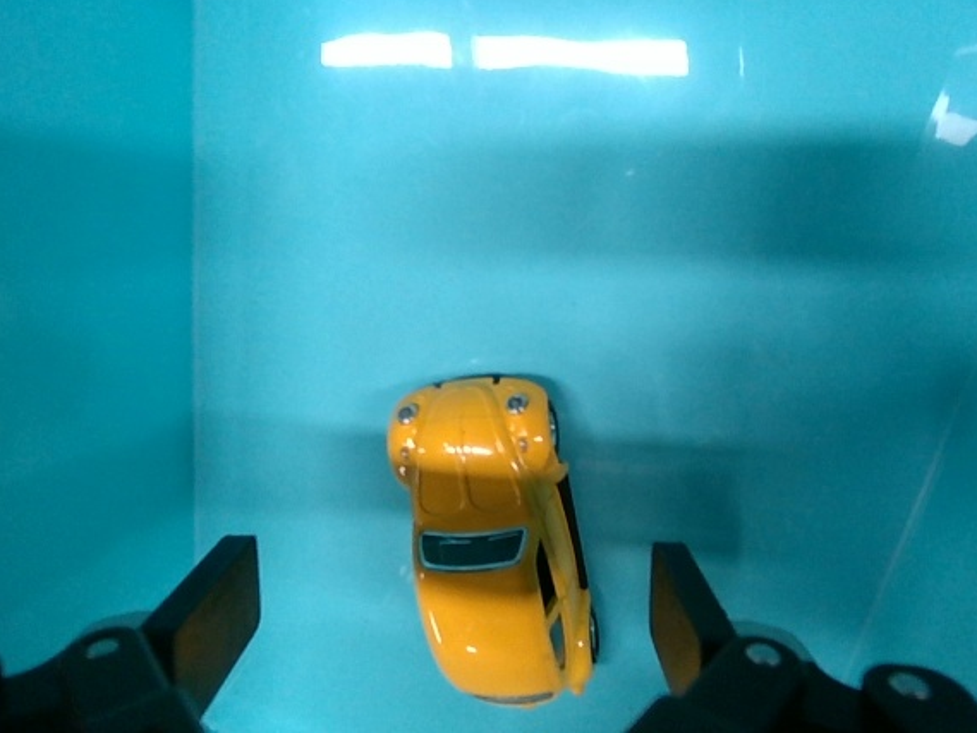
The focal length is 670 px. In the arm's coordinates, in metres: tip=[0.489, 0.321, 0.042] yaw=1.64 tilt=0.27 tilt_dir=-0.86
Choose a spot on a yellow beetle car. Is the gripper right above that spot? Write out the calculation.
Yellow beetle car: pixel (498, 560)
Where the gripper would land: (459, 573)
Offset right in the image ≈ 0.010 m
Offset up in the image ≈ 0.003 m
Image right, in the arm's axes = (cos(yaw), sin(yaw)) = (cos(1.64), sin(1.64)) = (-0.069, 0.998)
Image up, in the arm's axes = (-sin(yaw), cos(yaw)) = (-0.998, -0.069)
Move = offset right × image right + offset up × image up = 0.010 × (-0.069, 0.998) + 0.003 × (-0.998, -0.069) = (-0.004, 0.010) m
Goal = tip + move = (0.489, 0.321) + (-0.004, 0.010) = (0.485, 0.331) m
Length of the move = √((-0.004)² + 0.010²) = 0.011 m
Lined up (within 0.02 m)? 0.011 < 0.02, so yes
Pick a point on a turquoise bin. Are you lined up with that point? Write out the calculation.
Turquoise bin: pixel (696, 167)
Where the gripper would land: (459, 573)
Offset right in the image ≈ 0.055 m
Offset up in the image ≈ 0.097 m
Image right, in the arm's axes = (cos(yaw), sin(yaw)) = (cos(1.64), sin(1.64)) = (-0.069, 0.998)
Image up, in the arm's axes = (-sin(yaw), cos(yaw)) = (-0.998, -0.069)
Move = offset right × image right + offset up × image up = 0.055 × (-0.069, 0.998) + 0.097 × (-0.998, -0.069) = (-0.101, 0.048) m
Goal = tip + move = (0.489, 0.321) + (-0.101, 0.048) = (0.388, 0.369) m
Length of the move = √((-0.101)² + 0.048²) = 0.112 m
Lined up (within 0.02 m)? 0.112 ≥ 0.02, so no
